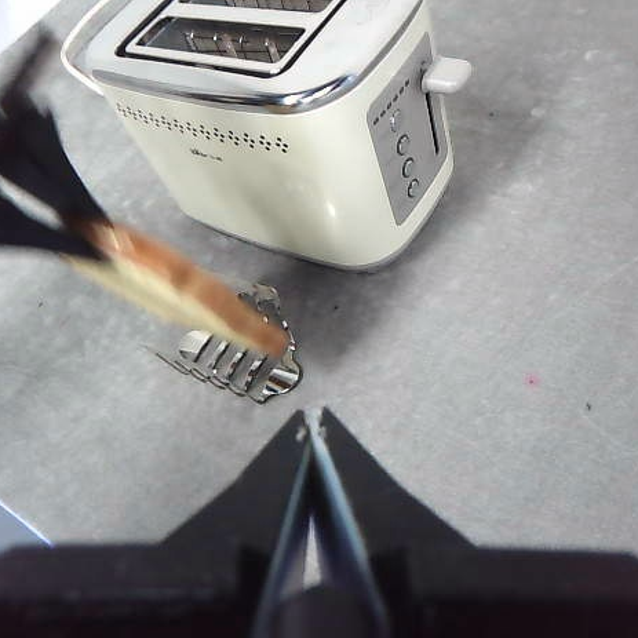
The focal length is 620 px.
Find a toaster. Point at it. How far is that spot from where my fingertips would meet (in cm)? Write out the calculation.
Where the fingertips would meet: at (317, 454), depth ≈ 12.3 cm
Toaster: at (281, 104), depth ≈ 36.7 cm
Forward = object depth - fingertip depth = 36.7 - 12.3 = 24.4 cm
Right of the fingertips ≈ -1.9 cm
Down from the fingertips ≈ -14.9 cm
Total distance = sqrt(forward^2 + right^2 + down^2) = sqrt(24.4^2 + (-1.9)^2 + (-14.9)^2) = 28.7 cm
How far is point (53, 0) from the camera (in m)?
1.012
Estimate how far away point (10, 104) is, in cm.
32.8
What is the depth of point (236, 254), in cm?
55.8
